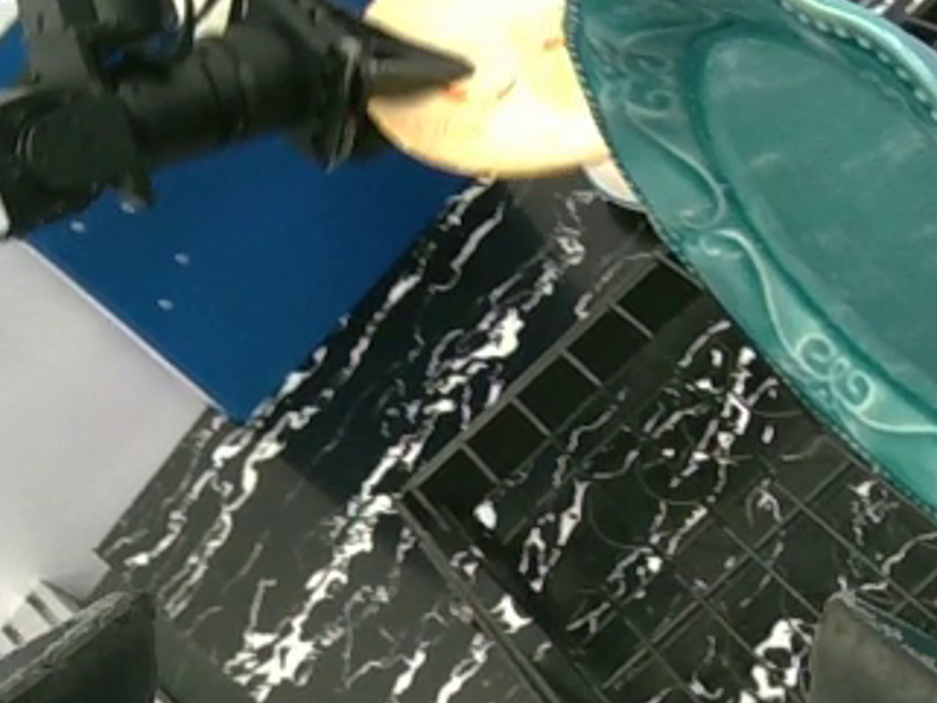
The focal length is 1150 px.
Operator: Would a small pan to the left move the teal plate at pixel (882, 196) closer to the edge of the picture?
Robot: yes
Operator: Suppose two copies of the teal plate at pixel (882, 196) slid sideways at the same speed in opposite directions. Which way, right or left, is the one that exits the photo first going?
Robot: right
